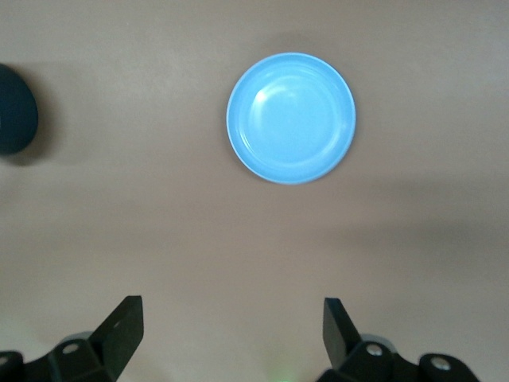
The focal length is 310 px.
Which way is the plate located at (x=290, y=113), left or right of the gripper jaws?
Right.
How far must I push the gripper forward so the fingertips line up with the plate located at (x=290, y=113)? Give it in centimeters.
35.0 cm.
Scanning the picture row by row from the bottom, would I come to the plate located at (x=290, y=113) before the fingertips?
No.
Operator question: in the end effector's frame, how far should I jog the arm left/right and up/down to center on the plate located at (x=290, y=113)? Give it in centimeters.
Right 6.9 cm / up 14.7 cm.
